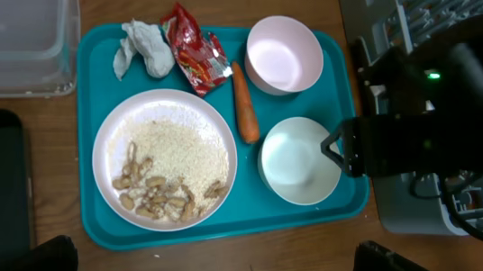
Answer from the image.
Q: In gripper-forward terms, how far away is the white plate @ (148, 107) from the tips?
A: 0.310 m
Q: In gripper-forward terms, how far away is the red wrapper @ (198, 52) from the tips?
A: 0.372 m
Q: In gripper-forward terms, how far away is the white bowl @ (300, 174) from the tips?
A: 0.295 m
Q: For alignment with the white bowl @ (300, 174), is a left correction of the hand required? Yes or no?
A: no
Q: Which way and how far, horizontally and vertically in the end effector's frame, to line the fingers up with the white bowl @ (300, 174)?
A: 0.122 m right; 0.149 m down
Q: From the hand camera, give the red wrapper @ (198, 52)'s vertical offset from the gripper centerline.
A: 0.010 m up
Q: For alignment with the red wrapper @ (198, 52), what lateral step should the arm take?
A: 0.026 m left
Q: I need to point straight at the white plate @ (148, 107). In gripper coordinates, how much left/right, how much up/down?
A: 0.092 m left; 0.053 m down
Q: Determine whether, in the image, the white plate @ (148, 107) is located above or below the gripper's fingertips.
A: above
